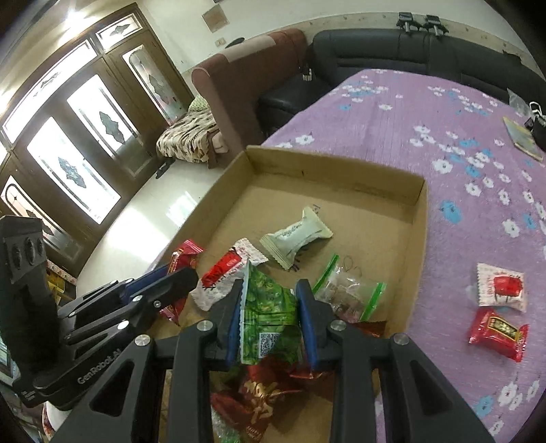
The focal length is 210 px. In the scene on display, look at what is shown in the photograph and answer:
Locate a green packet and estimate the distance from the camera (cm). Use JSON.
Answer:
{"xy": [268, 317], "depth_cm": 9.2}

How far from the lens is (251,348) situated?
0.081m

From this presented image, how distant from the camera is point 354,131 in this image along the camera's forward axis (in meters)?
0.258

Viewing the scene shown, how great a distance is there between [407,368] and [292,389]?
0.083 meters

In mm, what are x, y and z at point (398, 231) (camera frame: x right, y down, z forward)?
(111, 1, 161)

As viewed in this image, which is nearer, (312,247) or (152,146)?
(312,247)

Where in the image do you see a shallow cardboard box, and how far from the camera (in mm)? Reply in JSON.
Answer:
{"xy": [341, 170], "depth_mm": 190}

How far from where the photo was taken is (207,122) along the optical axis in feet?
5.378

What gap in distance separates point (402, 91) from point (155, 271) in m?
0.512

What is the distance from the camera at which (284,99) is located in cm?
103.0

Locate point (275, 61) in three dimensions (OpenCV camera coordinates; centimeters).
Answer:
(2.4, -111.5, 104.6)

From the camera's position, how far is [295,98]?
1.031 m

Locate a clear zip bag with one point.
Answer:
[347, 292]

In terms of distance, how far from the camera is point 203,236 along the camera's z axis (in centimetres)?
22.1

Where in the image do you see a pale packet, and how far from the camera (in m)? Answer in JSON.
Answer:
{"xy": [295, 236], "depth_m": 0.170}

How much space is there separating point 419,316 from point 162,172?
112.79 inches

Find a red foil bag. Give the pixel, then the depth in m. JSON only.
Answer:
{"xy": [266, 391], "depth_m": 0.101}

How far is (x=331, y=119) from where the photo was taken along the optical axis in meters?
0.292

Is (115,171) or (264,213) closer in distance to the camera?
(264,213)

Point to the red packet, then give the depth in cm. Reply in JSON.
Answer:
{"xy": [184, 254], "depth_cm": 14.7}

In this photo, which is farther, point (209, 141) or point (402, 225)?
point (209, 141)

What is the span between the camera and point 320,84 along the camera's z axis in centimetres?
110.5

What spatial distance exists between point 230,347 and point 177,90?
3356mm
